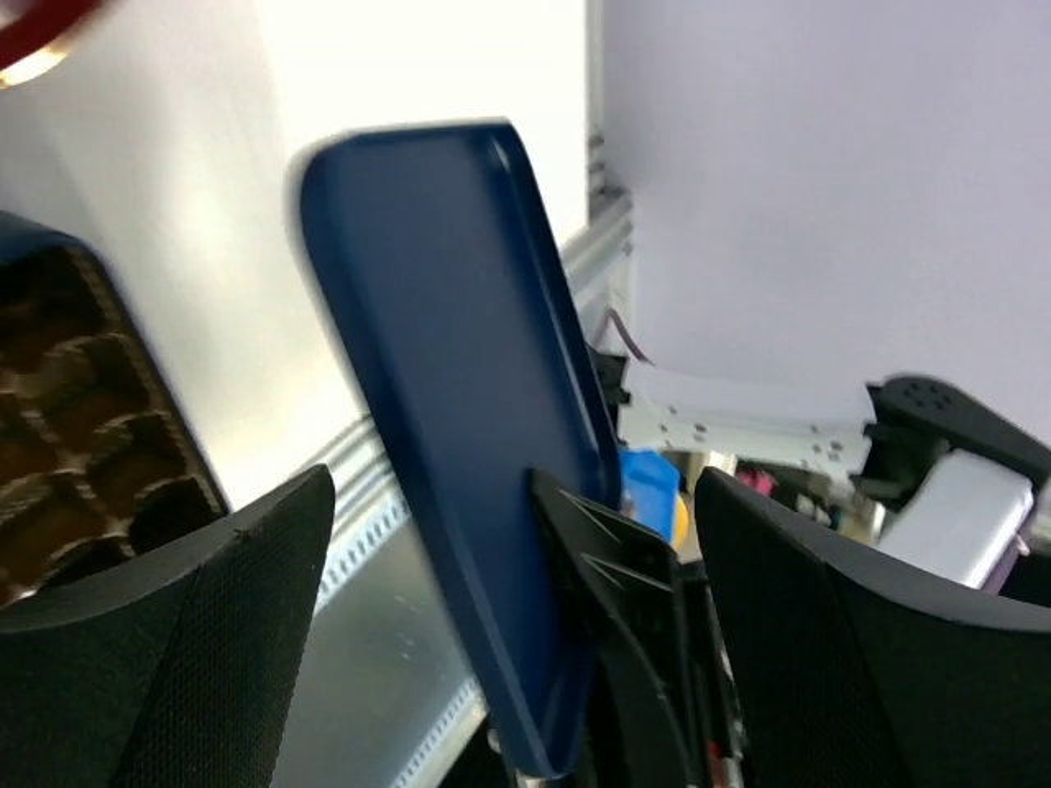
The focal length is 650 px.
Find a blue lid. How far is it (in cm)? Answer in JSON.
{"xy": [432, 247], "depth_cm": 19.9}
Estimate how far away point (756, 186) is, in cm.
69.6
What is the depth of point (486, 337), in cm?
22.6
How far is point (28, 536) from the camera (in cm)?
29.4
